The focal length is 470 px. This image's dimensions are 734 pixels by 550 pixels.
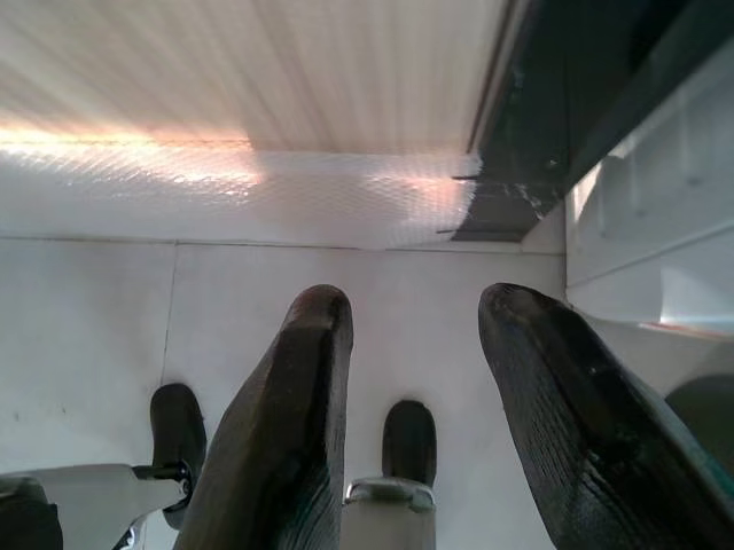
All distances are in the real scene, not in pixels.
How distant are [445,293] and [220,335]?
336 millimetres

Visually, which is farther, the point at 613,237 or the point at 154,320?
the point at 154,320

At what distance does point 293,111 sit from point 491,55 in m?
0.133

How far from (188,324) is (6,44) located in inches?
19.59

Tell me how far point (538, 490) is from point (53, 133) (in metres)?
0.412

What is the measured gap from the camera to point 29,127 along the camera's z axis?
345 mm

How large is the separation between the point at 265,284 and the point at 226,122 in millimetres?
380

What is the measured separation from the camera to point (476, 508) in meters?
0.619

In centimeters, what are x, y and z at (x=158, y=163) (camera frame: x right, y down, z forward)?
(-18.1, -9.2, 39.7)

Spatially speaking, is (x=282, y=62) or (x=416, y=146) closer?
(x=282, y=62)

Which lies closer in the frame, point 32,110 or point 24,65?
point 24,65

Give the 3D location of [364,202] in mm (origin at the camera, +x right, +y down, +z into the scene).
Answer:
(-1, -67, 460)

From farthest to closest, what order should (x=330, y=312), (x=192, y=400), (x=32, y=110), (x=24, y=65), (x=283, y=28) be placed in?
(x=192, y=400), (x=32, y=110), (x=24, y=65), (x=283, y=28), (x=330, y=312)

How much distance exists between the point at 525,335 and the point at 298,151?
31.9 cm

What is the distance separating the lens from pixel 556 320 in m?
0.075

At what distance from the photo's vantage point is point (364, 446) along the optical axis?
64.4 centimetres

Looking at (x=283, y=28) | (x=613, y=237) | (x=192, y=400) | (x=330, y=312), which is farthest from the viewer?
(x=192, y=400)

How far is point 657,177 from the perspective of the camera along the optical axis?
32.8cm

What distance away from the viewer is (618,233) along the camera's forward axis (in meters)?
0.396

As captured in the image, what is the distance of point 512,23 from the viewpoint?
0.209m

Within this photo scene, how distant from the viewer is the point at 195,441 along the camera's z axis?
63.2cm

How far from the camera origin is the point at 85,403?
0.687 m

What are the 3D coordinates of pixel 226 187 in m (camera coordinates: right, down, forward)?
(-0.134, -0.078, 0.438)
